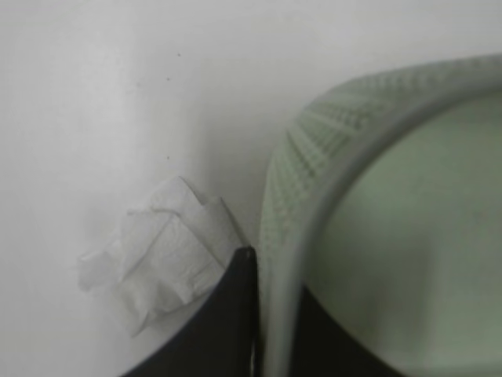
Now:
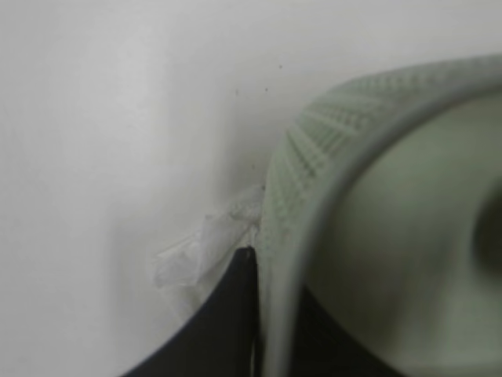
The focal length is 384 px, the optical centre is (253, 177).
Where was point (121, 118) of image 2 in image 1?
[20, 126]
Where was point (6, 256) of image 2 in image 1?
out of view
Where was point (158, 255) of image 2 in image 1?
[83, 259]
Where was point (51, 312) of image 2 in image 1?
out of view
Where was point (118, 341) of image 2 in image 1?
[57, 351]
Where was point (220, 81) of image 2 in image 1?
[117, 75]
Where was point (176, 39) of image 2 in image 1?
[63, 39]
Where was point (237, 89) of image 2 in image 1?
[136, 82]
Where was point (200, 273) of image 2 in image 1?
[126, 270]
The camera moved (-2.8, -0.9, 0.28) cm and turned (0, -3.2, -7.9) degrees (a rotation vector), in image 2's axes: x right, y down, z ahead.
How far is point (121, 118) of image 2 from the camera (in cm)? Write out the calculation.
Match in image 1: (20, 126)
Lens distortion: small
Without the rotation = (20, 126) rotated by (0, 3.2, 7.9) degrees = (57, 98)
Shift in x = 57 - 121 = -64 px
Pixels from centre = 57 - 253 = -196 px
Depth = (focal length * move right - pixels from centre * move ahead) / shift = (384 * (-2.8) - (-196) * 0.28) / (-64) = (-1075.2 - (-54.88)) / (-64) = -1020.32 / (-64) = 15.9 cm
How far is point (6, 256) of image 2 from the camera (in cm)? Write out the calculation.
Match in image 1: out of view, so can't triangulate
Depth ~ 17.3 cm
